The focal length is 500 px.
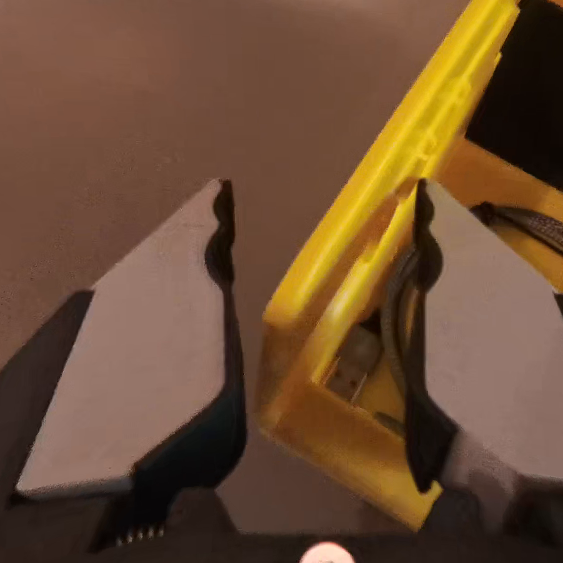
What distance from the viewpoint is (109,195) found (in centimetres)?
21.0

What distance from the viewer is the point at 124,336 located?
3.39 inches

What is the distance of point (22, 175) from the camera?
21.3cm

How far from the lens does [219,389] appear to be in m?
0.076

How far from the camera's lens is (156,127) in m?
0.222

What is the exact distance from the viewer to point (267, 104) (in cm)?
22.8

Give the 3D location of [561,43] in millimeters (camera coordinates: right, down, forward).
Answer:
(94, -80, 152)

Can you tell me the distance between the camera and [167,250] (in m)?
0.105

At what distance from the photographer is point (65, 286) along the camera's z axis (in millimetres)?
197

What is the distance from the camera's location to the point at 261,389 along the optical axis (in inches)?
4.99
